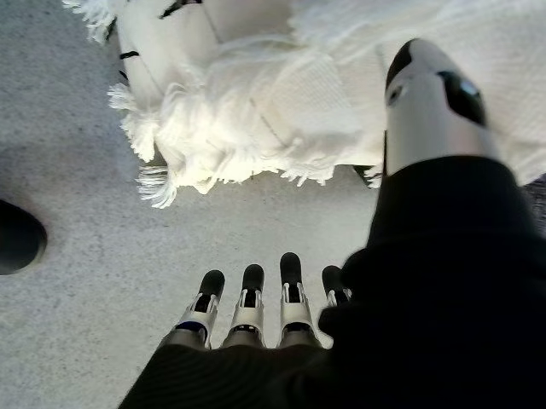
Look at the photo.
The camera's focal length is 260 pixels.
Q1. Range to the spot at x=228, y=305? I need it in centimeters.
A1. 32cm.

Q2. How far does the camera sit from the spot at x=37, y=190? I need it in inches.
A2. 9in.

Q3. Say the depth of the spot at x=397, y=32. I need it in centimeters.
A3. 10cm.

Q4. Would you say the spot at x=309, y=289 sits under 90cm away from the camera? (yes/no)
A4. Yes.

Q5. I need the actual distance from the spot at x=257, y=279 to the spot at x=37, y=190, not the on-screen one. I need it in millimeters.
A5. 214mm.

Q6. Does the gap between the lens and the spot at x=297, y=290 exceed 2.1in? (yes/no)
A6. Yes.

